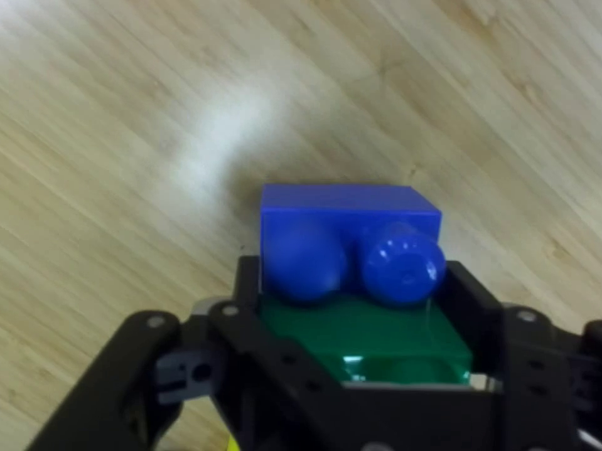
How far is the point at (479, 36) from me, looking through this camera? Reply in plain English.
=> The point at (479, 36) appears at a camera distance of 17.8 cm.
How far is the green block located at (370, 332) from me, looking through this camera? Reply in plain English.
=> The green block located at (370, 332) appears at a camera distance of 13.5 cm.
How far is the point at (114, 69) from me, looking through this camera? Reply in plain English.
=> The point at (114, 69) appears at a camera distance of 17.9 cm.
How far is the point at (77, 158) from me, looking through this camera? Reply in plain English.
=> The point at (77, 158) appears at a camera distance of 19.1 cm.
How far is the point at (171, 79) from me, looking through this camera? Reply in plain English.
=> The point at (171, 79) appears at a camera distance of 18.1 cm.
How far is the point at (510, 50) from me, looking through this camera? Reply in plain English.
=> The point at (510, 50) appears at a camera distance of 18.0 cm.
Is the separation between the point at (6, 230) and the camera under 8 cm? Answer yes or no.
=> No.
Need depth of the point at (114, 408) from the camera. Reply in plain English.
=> The point at (114, 408) is at a depth of 8.1 cm.
